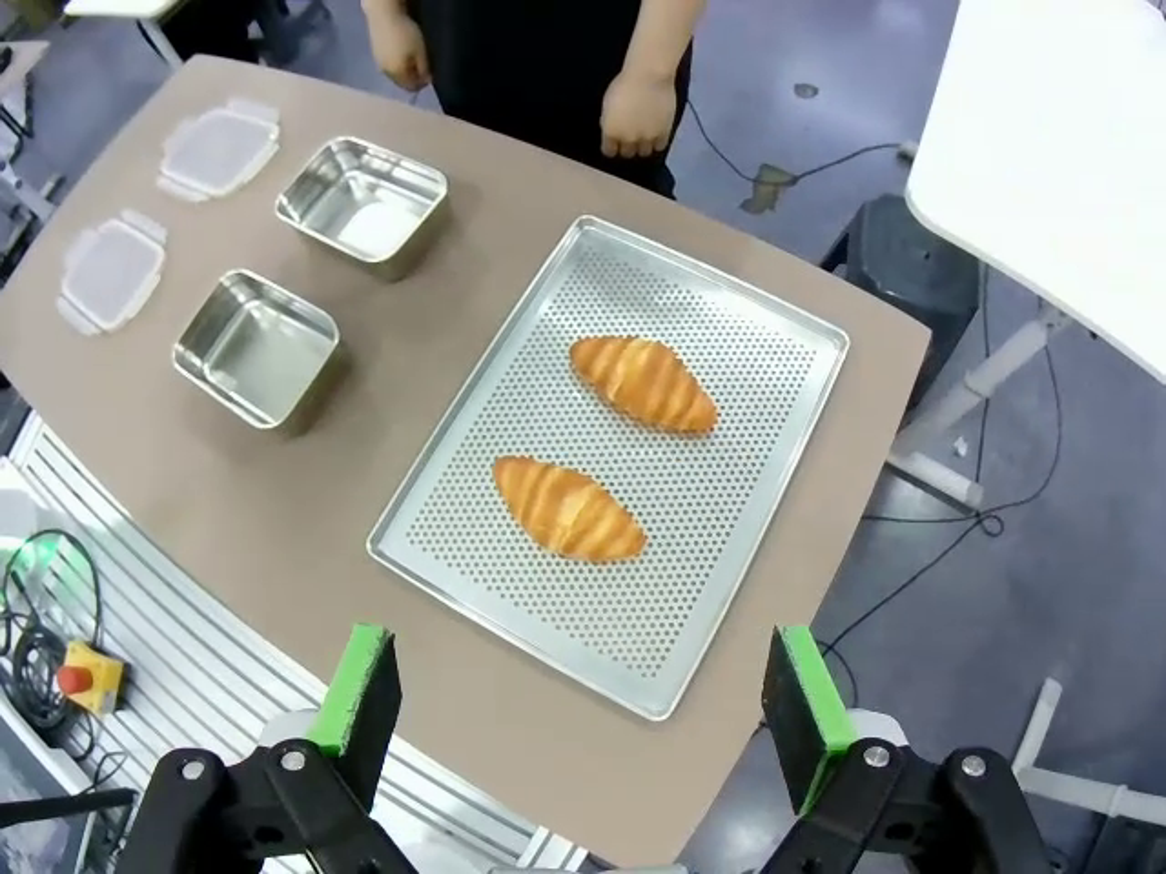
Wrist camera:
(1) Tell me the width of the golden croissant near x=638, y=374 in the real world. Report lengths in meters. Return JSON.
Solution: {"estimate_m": 0.070}
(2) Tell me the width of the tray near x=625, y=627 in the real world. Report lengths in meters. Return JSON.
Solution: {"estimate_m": 0.308}
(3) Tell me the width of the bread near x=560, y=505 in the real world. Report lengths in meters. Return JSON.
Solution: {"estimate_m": 0.066}
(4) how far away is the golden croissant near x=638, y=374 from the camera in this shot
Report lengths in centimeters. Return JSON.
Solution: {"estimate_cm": 56.8}
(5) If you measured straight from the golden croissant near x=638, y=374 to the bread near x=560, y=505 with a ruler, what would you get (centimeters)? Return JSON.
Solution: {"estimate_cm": 13.3}
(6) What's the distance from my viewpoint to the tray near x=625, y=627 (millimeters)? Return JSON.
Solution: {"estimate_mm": 551}
